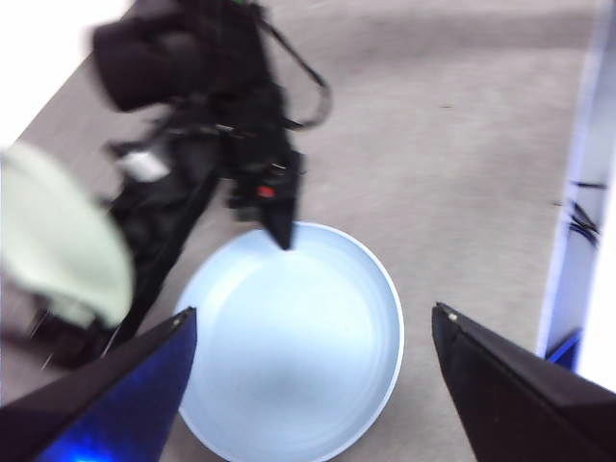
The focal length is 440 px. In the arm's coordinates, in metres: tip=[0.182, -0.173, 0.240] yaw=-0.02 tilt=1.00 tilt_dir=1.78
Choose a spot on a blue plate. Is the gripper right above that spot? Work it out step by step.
Blue plate: at (298, 356)
Where the gripper would land: (423, 442)
Offset right in the image ≈ -0.091 m
Offset up in the image ≈ 0.068 m
Image right, in the arm's axes = (cos(yaw), sin(yaw)) = (cos(-0.02), sin(-0.02)) = (1.000, -0.020)
Image up, in the arm's axes = (-sin(yaw), cos(yaw)) = (0.020, 1.000)
Move = offset right · image right + offset up · image up = -0.091 · (1.000, -0.020) + 0.068 · (0.020, 1.000) = (-0.090, 0.070) m
New position = tip + move = (0.182, -0.173) + (-0.090, 0.070) = (0.092, -0.103) m
Length of the move = √((-0.090)² + 0.070²) = 0.114 m
Lined up (within 0.02 m)? 0.114 ≥ 0.02, so no
